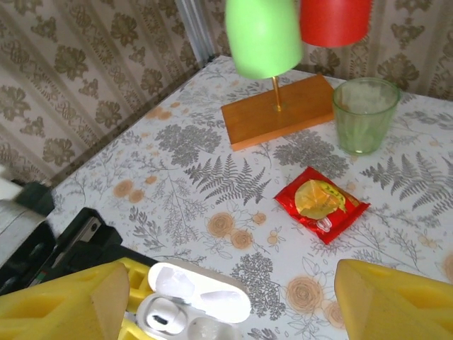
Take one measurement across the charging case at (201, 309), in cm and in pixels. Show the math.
True size ≈ 5.5 cm
Opposite edges: (150, 294), (241, 321)
Size in the image = √((241 - 150)² + (321 - 294)²) = 95 px
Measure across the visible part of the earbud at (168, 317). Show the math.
True size ≈ 2.3 cm
Opposite edges: (148, 308), (185, 326)
Size in the image = √((185 - 148)² + (326 - 308)²) = 41 px
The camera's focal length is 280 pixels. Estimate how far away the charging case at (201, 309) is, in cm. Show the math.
Distance = focal length · true size / size in the image = 280 · 5.5 / 95 = 16.2 cm
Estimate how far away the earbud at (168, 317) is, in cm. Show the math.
Distance = focal length · true size / size in the image = 280 · 2.3 / 41 = 15.7 cm
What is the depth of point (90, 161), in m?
0.59
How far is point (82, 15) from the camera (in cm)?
55.5
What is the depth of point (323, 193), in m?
0.38
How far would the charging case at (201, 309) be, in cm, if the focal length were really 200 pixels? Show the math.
Distance = focal length · true size / size in the image = 200 · 5.5 / 95 = 11.6 cm
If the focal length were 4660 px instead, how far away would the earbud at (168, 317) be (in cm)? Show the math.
Distance = focal length · true size / size in the image = 4660 · 2.3 / 41 = 261.4 cm
